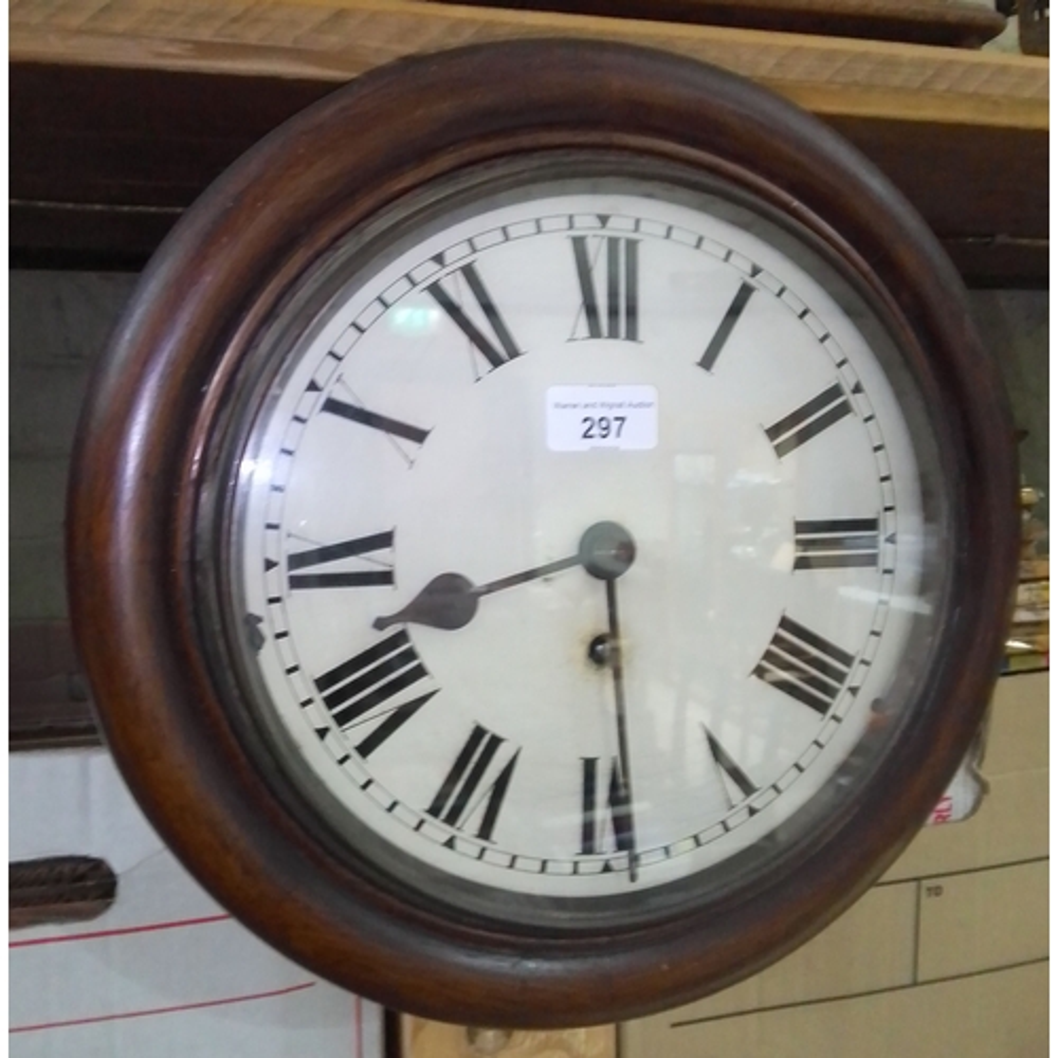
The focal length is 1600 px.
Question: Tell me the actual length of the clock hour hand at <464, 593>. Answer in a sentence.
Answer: A ruler laid along the clock hour hand at <464, 593> would read about 4.3 in.

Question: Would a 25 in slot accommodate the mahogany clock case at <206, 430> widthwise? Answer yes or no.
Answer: Yes.

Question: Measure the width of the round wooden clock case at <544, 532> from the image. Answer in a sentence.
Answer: The span of the round wooden clock case at <544, 532> from edge to edge is 15.5 in.

